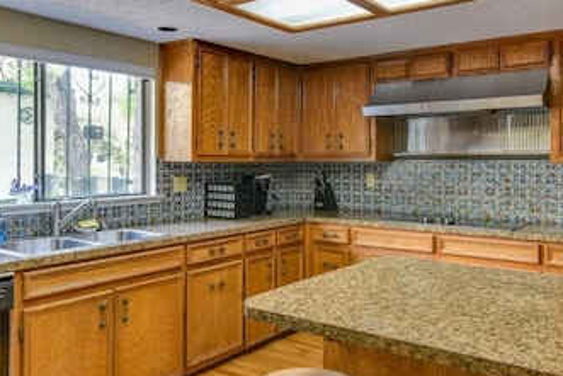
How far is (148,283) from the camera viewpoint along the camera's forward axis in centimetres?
307

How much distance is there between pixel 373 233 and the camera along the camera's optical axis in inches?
157

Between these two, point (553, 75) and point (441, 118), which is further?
point (441, 118)

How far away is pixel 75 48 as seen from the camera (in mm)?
3316

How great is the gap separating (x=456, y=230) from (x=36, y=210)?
2.68 m

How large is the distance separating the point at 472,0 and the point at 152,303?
95.5 inches

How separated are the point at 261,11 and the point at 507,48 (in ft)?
6.06

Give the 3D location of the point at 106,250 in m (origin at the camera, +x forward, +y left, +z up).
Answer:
(2.81, 0.92, -0.32)

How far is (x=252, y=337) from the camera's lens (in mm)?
3833

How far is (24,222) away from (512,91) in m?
3.19

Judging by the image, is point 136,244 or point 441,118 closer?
point 136,244

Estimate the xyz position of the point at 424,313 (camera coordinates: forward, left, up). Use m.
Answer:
(1.54, -0.42, -0.36)

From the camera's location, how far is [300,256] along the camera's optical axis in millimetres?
4293

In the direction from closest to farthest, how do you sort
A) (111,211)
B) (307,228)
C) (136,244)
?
(136,244) → (111,211) → (307,228)

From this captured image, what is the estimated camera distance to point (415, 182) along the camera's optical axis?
4.38m

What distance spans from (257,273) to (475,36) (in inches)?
89.8

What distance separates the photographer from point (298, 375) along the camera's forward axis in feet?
5.72

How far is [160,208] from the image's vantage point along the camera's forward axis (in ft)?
12.8

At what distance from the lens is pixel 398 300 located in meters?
1.69

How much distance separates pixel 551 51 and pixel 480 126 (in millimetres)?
742

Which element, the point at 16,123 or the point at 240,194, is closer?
the point at 16,123

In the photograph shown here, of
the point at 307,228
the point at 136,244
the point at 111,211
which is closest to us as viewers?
the point at 136,244

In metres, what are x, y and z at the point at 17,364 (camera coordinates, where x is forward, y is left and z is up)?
(2.50, 1.20, -0.80)
